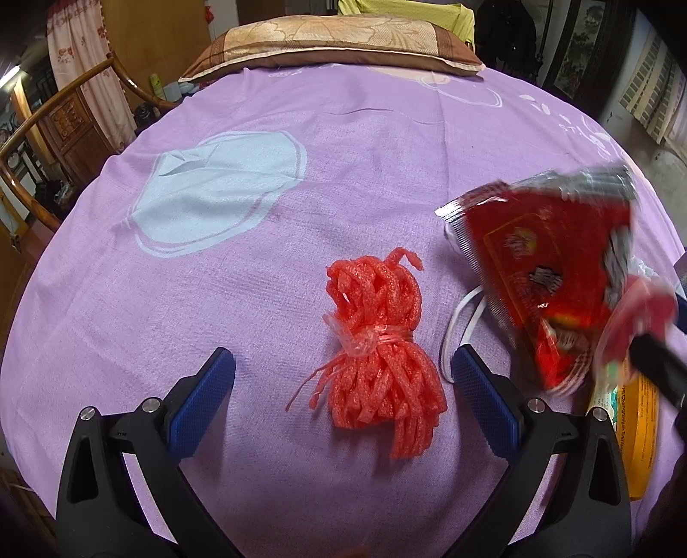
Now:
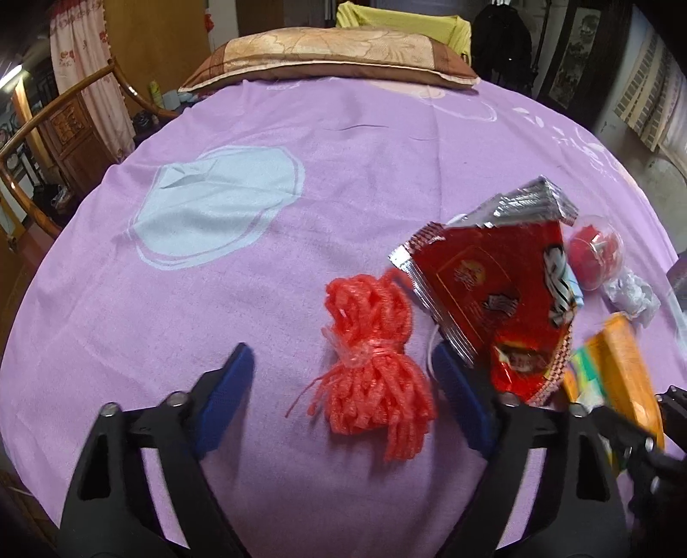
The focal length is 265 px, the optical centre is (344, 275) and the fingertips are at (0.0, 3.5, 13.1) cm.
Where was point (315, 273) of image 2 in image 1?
[318, 257]
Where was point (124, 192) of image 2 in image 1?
[123, 181]
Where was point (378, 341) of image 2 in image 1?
[384, 328]
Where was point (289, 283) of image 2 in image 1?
[290, 268]
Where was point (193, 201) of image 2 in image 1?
[192, 187]
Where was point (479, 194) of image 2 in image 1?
[487, 177]
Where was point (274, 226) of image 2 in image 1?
[276, 210]
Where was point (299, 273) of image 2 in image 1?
[301, 258]
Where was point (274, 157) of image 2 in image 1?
[276, 141]
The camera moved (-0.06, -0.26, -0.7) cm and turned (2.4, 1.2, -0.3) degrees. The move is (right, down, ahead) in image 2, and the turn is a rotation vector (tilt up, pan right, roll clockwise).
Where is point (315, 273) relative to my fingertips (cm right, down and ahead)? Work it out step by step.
Same point in image 1: (318, 257)
Lens distortion: small
Without the rotation = (318, 257) rotated by (-2.4, -1.2, 0.3) degrees = (313, 268)
Shift in y = 268 − 273 = -5 px, too small to triangulate
Depth by eye ≈ 14.8 cm
Right of the camera = (x − centre x) × depth / focal length = (315 − 344) × 14.8 / 265 = -1.6 cm
Down from the camera = (y − centre y) × depth / focal length = (273 − 275) × 14.8 / 265 = -0.1 cm
Offset = (right, down, depth) − fingertips = (-1.6, -0.1, 14.8) − (0.0, 3.5, 13.1) = (-1.6, -3.6, 1.7) cm
Between the fingers? no
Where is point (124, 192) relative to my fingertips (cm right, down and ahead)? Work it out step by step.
Same point in image 1: (123, 181)
Lens distortion: too large to triangulate
Depth by eye ≈ 19.1 cm
Right of the camera ≈ -22.6 cm
Down from the camera ≈ -8.5 cm
Offset = (right, down, depth) − fingertips = (-22.6, -8.5, 19.1) − (0.0, 3.5, 13.1) = (-22.6, -12.0, 6.0) cm
Between the fingers? no
